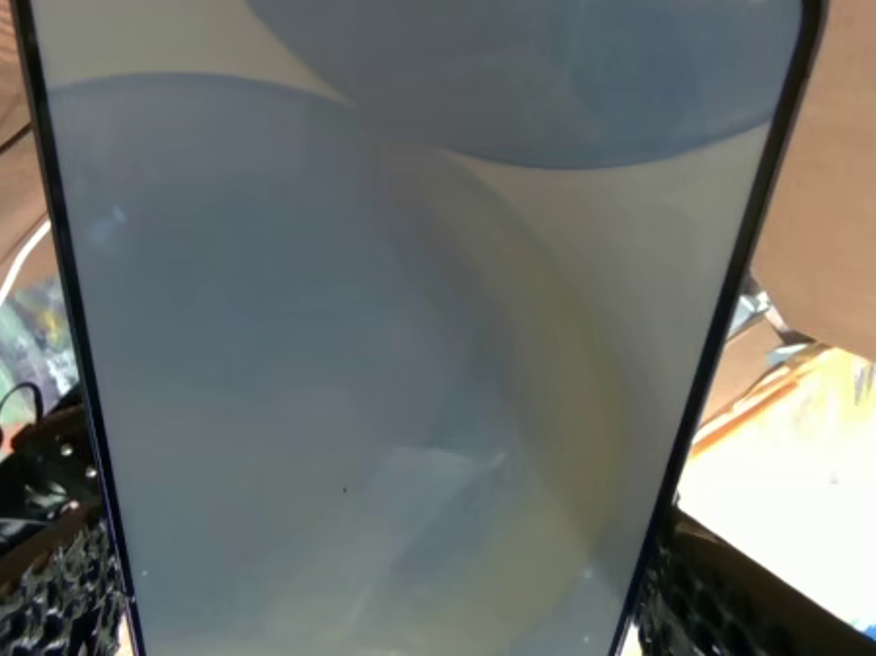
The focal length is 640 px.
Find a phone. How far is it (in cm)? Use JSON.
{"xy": [410, 159], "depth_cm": 6.7}
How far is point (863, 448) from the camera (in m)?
1.057
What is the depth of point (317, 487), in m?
0.084
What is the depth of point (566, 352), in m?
0.075
